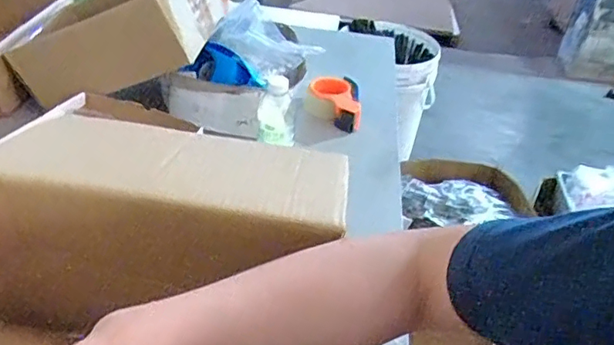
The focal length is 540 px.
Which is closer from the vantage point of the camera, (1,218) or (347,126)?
(1,218)

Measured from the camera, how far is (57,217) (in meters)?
0.52

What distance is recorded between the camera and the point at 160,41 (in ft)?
2.93

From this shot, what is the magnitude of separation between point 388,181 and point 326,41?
22.49 inches

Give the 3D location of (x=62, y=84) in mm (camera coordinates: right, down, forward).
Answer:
(-440, -158, 975)

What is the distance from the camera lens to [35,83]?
3.192ft

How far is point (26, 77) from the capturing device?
0.96 metres

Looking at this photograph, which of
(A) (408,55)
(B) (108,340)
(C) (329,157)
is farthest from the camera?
(A) (408,55)

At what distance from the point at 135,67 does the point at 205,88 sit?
12.6 centimetres

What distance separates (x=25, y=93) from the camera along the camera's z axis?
3.215 ft

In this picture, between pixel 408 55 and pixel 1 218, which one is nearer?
pixel 1 218

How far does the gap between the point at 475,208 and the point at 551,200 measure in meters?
0.35

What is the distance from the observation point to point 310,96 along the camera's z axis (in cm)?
105.2

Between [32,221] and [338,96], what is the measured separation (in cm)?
64.7

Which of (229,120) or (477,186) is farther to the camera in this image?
(477,186)

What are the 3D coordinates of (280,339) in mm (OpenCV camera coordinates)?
(-19, 117, 379)

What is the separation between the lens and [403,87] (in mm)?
1501

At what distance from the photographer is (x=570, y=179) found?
5.368 ft

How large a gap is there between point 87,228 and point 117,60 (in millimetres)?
504

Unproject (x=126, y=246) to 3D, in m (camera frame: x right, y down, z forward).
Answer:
(-0.174, 0.072, 0.523)

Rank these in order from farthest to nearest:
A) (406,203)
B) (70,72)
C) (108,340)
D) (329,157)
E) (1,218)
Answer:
(406,203)
(70,72)
(329,157)
(1,218)
(108,340)

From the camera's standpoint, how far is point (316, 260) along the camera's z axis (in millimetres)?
396

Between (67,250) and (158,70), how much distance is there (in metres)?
0.48
